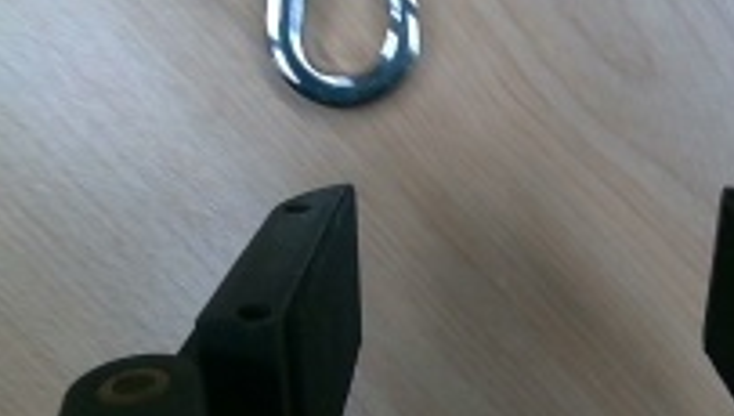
Tell me how far into the scene the spot at <616, 150> sits, measured from the camera. I need it in cm.

12.4 cm.

What is the direct line distance between the spot at <703, 218> and the spot at <272, 85> (cm)?

7.3 cm.

what is distance of the spot at <233, 179> to the camera
I need it in cm.

13.0 cm.

At what distance from the camera does the spot at <612, 316> appear (cm)?

12.7 cm.

